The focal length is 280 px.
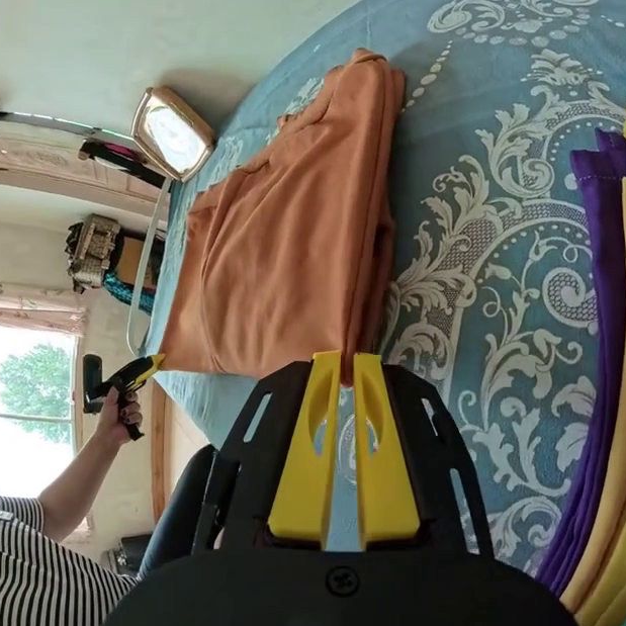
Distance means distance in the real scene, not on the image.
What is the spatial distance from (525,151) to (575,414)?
0.192 meters

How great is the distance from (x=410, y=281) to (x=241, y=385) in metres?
0.300

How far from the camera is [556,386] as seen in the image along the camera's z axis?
0.399 ft

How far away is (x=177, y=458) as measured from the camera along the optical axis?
2.603m

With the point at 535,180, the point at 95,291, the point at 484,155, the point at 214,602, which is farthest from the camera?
the point at 95,291

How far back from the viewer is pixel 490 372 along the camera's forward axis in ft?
0.512

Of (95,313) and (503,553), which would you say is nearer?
(503,553)

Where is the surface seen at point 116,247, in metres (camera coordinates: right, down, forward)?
(-1.771, -0.651, 2.249)

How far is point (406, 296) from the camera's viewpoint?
22.5 centimetres

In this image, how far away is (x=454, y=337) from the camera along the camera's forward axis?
0.183 m

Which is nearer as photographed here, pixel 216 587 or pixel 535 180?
pixel 216 587

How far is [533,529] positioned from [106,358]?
3.647m

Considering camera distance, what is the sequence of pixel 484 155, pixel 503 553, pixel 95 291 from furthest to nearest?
1. pixel 95 291
2. pixel 484 155
3. pixel 503 553

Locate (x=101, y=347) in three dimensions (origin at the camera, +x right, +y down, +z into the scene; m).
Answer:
(-2.398, 0.282, 2.725)

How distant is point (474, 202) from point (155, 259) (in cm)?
275.3

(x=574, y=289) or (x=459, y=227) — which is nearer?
(x=574, y=289)

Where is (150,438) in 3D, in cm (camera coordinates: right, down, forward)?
(-207.7, 145.4, 299.8)

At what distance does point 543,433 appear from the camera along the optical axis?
0.119 m

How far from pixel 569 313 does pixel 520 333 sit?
0.035 metres

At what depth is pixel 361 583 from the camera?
1.41 inches

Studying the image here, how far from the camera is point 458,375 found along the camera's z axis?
173mm

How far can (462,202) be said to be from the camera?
0.200 meters

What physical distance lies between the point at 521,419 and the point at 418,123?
0.290m
